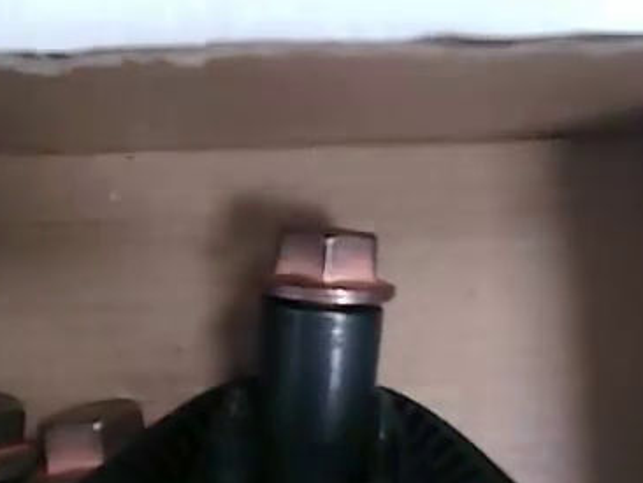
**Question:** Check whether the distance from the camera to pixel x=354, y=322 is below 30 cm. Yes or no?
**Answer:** Yes.

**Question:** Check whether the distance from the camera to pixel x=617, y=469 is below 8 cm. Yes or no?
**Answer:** No.

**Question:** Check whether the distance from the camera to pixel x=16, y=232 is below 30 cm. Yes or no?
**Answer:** Yes.

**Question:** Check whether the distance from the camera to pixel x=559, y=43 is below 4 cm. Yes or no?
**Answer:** No.

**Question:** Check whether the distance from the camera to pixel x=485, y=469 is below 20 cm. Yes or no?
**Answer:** Yes.

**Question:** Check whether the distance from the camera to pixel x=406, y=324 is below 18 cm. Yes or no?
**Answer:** Yes.

